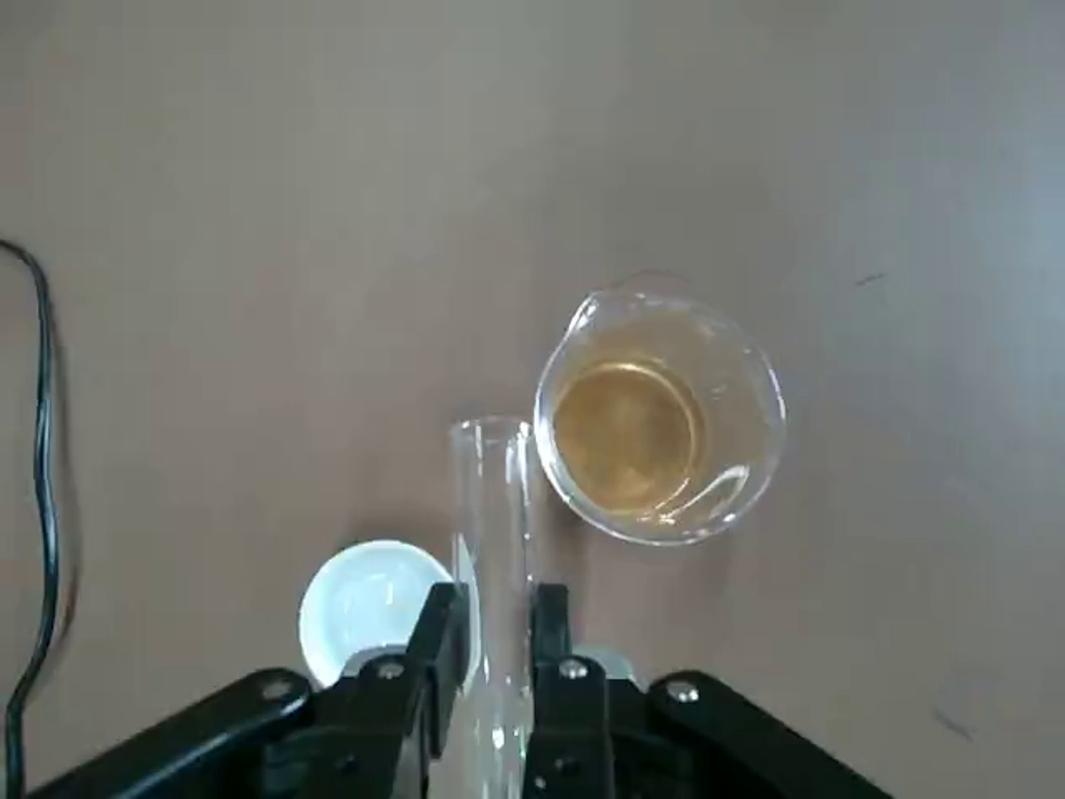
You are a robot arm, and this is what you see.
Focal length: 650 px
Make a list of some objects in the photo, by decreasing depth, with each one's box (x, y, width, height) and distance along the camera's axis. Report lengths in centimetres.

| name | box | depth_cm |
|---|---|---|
| glass beaker | [534, 288, 251, 258] | 28.4 |
| white ceramic bowl | [300, 541, 151, 146] | 26.5 |
| glass beaker | [451, 416, 85, 383] | 14.3 |

